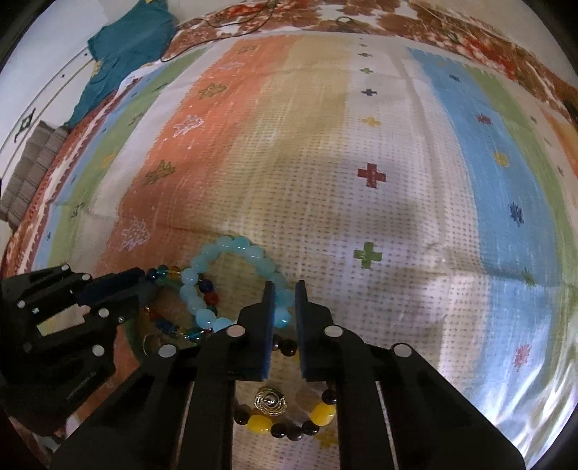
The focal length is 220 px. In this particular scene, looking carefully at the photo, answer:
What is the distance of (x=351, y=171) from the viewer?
14.4 centimetres

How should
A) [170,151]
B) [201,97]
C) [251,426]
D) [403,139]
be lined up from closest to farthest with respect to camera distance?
[251,426]
[403,139]
[170,151]
[201,97]

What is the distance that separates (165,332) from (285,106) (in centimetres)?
21.7

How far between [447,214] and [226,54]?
1.310 feet

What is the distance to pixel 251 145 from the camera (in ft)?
0.569

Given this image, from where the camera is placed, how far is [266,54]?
25.3 cm

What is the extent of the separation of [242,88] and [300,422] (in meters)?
0.311

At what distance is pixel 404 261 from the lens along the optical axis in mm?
115

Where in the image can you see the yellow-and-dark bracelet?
[258, 423]

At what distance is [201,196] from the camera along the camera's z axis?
0.161 m

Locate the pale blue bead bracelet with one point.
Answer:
(202, 268)

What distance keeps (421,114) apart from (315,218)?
0.504 feet

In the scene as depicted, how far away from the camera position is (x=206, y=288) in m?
0.129

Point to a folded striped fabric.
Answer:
(33, 166)

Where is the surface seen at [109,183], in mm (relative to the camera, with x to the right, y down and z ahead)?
(-216, -64, 198)

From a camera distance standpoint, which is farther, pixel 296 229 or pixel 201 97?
pixel 201 97

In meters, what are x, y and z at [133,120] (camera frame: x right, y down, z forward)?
(-0.242, -0.181, 0.249)

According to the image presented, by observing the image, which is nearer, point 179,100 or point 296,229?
point 296,229

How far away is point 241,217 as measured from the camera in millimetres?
146

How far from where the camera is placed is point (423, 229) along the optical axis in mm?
120
